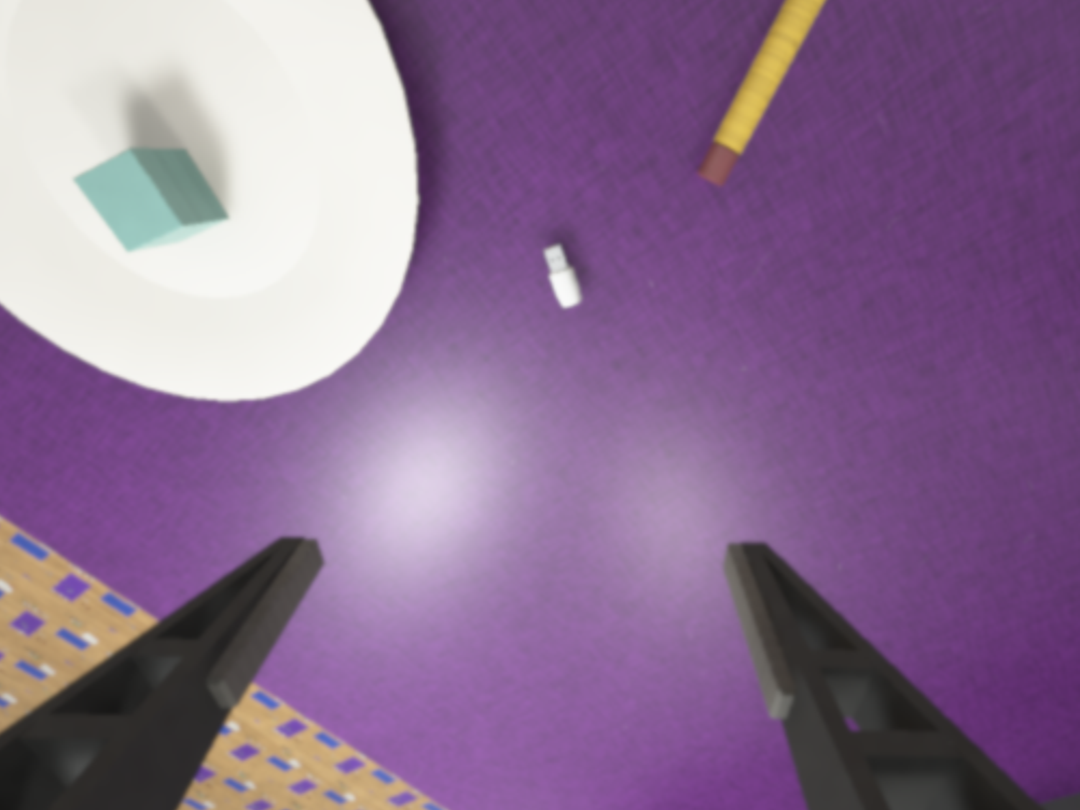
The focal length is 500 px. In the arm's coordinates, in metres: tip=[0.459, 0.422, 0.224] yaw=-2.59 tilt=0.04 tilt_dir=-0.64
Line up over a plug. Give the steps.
Plug: at (563, 276)
Spot straight below the gripper: (571, 283)
Gap right in the picture: about -0.004 m
Gap up in the picture: about 0.003 m
Picture right, in the arm's axes = (cos(yaw), sin(yaw)) = (cos(-2.59), sin(-2.59)) = (-0.852, -0.524)
Picture up, in the arm's axes = (-sin(yaw), cos(yaw)) = (0.524, -0.852)
Move = gap right * picture right + gap up * picture up = -0.004 * (-0.852, -0.524) + 0.003 * (0.524, -0.852) = (0.005, 0.000) m
Target = tip + move = (0.459, 0.422) + (0.005, 0.000) = (0.464, 0.422) m
Distance to move = sqrt(0.005^2 + 0.000^2) = 0.005 m
Already lined up (within 0.02 m)? 0.005 < 0.02, so yes
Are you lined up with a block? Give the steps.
Block: at (151, 197)
Spot straight below the gripper: (571, 283)
Gap right in the picture: about -0.182 m
Gap up in the picture: about 0.044 m
Picture right, in the arm's axes = (cos(yaw), sin(yaw)) = (cos(-2.59), sin(-2.59)) = (-0.852, -0.524)
Picture up, in the arm's axes = (-sin(yaw), cos(yaw)) = (0.524, -0.852)
Move = gap right * picture right + gap up * picture up = -0.182 * (-0.852, -0.524) + 0.044 * (0.524, -0.852) = (0.178, 0.058) m
Target = tip + move = (0.459, 0.422) + (0.178, 0.058) = (0.637, 0.480) m
Distance to move = sqrt(0.178^2 + 0.058^2) = 0.187 m
Lined up (within 0.02 m)? 0.187 >= 0.02, so no
